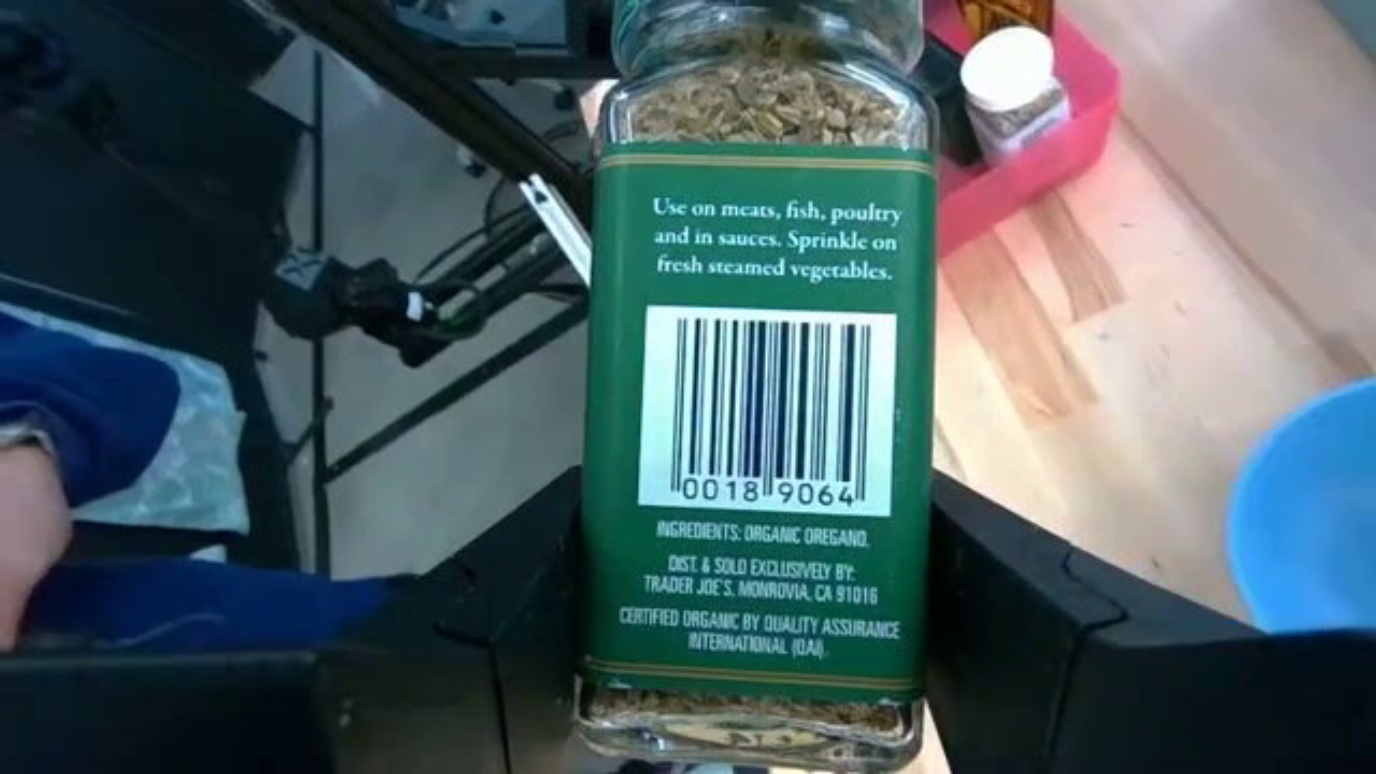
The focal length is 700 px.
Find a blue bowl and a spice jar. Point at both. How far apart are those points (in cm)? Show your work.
Blue bowl: at (1301, 517), depth ≈ 32.9 cm
Spice jar: at (757, 461), depth ≈ 8.0 cm
Offset in the image plane ≈ 28.9 cm
Depth offset = 32.9 − 8.0 = 24.9 cm
Total distance = √(offset in the image plane² + depth offset²) = √(28.9² + 24.9²) = 38.1 cm
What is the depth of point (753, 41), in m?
0.086
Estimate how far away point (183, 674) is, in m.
0.035
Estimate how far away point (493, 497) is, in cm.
181.0
